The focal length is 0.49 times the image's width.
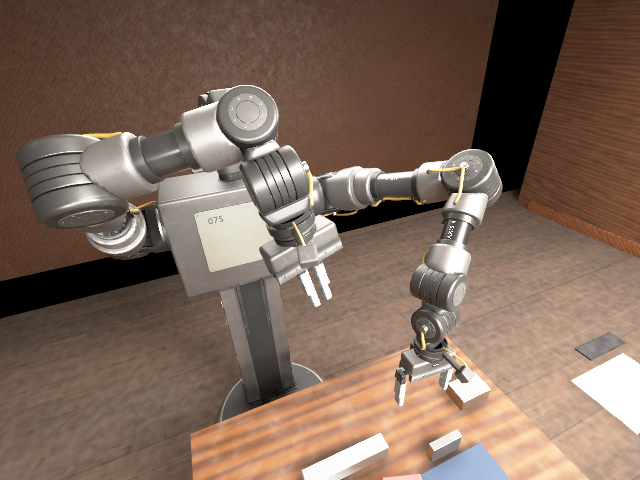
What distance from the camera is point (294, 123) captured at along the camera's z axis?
10.158 feet

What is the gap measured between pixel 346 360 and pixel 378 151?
8.010 ft

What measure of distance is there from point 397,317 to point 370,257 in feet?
2.394

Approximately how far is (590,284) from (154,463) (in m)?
2.935

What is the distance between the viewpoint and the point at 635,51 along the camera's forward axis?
2.346m

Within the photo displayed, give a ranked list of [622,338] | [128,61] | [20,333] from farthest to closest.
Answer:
[128,61]
[20,333]
[622,338]

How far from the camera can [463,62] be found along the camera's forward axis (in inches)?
137.07

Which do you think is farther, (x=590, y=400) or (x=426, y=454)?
(x=590, y=400)

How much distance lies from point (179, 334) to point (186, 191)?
168.3cm

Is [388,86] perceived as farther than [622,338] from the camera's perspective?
Yes

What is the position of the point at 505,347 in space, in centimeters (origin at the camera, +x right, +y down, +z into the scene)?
(109.6, 63.5, 191.4)

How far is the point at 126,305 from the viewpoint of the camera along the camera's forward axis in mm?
2412

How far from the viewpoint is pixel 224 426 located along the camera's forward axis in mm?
837

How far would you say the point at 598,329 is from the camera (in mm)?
1995

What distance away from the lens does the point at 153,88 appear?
255.1cm

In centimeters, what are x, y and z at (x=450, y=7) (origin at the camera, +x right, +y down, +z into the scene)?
(127.0, -226.2, 315.2)

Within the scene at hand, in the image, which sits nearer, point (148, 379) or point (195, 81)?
point (148, 379)

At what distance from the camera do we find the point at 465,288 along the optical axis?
604mm

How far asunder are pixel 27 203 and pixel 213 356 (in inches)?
80.92

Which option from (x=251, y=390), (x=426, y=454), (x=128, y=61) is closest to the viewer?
(x=426, y=454)

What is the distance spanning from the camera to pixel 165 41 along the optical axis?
96.27 inches

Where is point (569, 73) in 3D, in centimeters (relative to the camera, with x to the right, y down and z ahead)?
(213.2, -142.3, 276.9)

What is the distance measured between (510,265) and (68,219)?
2.873 meters
